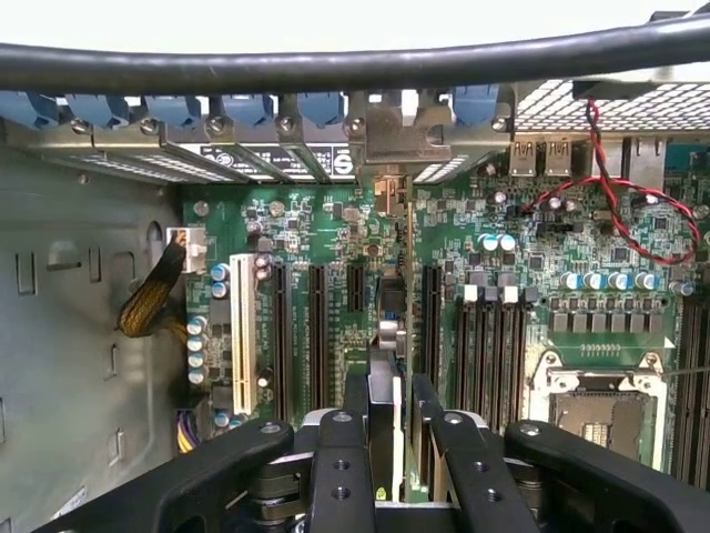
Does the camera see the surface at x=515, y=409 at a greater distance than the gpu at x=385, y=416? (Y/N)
Y.
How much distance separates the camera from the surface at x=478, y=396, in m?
~0.242 metres.
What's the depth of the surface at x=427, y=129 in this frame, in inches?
~4.9 inches.
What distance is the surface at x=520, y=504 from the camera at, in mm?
~73 millimetres.
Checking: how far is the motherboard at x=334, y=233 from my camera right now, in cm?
~23.9 centimetres.
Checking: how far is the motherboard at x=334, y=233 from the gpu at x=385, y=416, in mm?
~129 millimetres.
